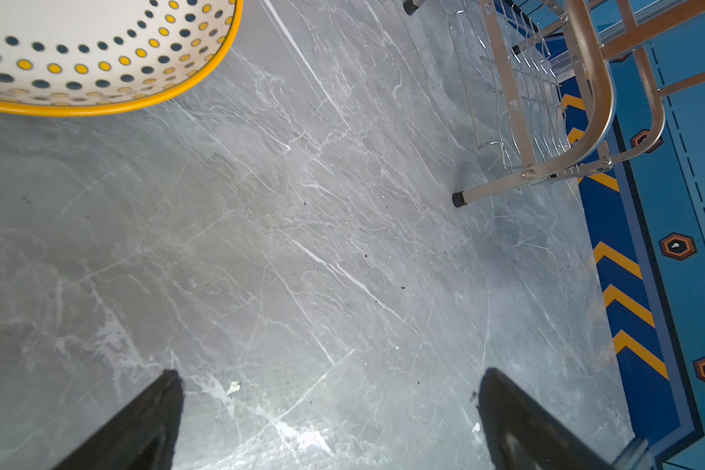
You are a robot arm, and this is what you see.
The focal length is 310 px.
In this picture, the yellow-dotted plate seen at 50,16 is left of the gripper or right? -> It's left for the yellow-dotted plate seen at 50,16.
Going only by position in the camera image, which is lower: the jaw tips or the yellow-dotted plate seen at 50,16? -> The jaw tips are lower in the camera image.
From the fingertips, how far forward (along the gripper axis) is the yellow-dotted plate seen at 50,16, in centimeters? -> 12 centimeters or so.
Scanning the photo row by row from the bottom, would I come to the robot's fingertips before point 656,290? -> Yes.
